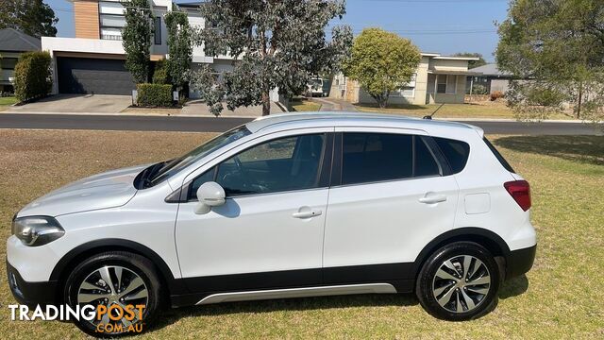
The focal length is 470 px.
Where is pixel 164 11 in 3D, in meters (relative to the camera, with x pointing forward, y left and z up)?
(31.33, 9.15, 10.54)

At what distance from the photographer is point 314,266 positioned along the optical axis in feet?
11.9

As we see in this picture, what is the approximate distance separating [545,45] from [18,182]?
12.6m

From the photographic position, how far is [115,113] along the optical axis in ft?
78.1

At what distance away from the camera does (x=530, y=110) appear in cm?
1354

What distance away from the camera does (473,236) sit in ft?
12.6

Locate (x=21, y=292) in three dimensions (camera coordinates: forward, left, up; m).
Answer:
(3.42, 2.04, -0.89)

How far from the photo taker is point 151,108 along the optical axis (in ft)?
86.5

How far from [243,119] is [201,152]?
20037 mm

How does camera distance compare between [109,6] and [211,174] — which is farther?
[109,6]

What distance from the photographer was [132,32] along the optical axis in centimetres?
2605

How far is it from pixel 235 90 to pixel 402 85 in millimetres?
24158

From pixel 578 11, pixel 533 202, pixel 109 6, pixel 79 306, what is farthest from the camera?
pixel 109 6

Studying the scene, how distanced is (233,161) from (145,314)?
132cm

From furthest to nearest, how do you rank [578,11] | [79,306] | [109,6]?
[109,6], [578,11], [79,306]

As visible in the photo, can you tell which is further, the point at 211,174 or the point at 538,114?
the point at 538,114

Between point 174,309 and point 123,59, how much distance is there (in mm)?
30670

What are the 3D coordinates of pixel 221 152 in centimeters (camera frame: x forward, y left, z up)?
(358, 61, 13)

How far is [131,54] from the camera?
2655 centimetres

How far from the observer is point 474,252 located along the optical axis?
3791 millimetres

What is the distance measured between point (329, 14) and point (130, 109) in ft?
61.7

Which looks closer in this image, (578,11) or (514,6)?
(578,11)

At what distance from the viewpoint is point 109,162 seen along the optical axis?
10.6m
